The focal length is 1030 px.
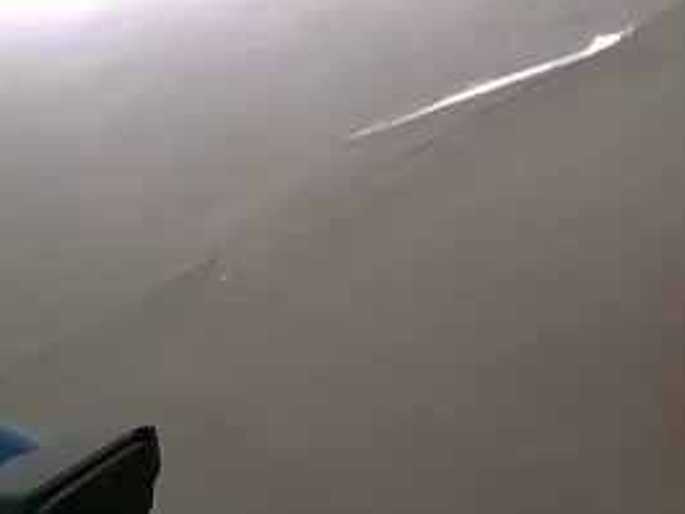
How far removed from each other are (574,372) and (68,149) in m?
0.236

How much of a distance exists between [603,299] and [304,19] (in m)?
0.238

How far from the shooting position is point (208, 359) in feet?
0.886

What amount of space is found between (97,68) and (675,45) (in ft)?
0.780

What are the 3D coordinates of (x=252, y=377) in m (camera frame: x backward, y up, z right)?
(-0.258, -0.030, -0.021)

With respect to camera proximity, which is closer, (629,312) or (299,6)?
(629,312)

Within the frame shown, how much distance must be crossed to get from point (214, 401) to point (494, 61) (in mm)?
173

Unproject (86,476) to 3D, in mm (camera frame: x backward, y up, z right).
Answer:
(-86, -18, -21)

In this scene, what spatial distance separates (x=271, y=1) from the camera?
473 mm

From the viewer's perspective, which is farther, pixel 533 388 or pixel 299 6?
pixel 299 6

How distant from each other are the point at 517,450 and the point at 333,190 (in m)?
0.131

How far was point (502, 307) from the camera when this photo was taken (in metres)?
0.255

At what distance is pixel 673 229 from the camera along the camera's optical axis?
0.862 ft

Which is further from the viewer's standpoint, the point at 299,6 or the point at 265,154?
the point at 299,6

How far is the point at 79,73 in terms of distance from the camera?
18.00 inches

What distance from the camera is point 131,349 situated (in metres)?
0.283

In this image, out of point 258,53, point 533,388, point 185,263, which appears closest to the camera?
point 533,388

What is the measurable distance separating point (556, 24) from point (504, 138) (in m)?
0.079

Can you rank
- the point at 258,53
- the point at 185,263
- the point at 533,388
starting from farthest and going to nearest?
the point at 258,53
the point at 185,263
the point at 533,388

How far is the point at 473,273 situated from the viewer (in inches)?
10.66

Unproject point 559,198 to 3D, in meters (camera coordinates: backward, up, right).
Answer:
(-0.289, 0.016, 0.059)

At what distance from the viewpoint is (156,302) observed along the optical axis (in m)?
0.299

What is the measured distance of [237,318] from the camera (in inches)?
11.08
